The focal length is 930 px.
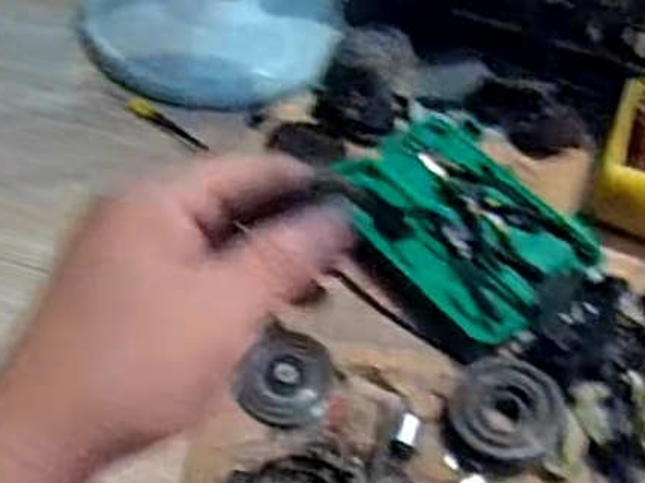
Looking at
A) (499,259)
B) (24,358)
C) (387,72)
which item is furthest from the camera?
(387,72)

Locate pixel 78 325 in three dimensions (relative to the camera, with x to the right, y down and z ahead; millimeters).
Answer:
(-69, 24, 264)

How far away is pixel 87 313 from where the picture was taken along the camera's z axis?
0.866 feet

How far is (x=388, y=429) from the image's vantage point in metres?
0.942

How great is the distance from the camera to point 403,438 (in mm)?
914

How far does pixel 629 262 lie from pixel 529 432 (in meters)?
0.254

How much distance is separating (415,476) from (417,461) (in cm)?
1.6

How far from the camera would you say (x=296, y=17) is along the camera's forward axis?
1.300 meters

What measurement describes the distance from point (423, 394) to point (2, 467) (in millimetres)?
731

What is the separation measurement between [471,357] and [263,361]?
0.216 metres

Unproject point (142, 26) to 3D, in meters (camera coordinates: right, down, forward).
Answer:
(-0.250, -0.297, 1.307)

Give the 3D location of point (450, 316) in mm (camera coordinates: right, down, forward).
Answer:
(134, 79, 971)

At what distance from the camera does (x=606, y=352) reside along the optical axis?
95.4cm

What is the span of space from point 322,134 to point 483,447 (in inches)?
18.38

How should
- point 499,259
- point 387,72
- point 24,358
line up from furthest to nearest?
point 387,72 → point 499,259 → point 24,358

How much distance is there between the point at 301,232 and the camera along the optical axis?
294mm

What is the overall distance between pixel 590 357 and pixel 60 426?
30.25 inches

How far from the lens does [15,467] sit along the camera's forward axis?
10.02 inches

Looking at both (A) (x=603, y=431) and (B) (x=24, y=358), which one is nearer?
(B) (x=24, y=358)

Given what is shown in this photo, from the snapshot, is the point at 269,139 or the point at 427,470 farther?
the point at 269,139

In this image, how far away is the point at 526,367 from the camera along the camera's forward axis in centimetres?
93.2

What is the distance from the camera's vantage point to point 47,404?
0.259 meters

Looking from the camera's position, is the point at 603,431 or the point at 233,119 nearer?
the point at 603,431
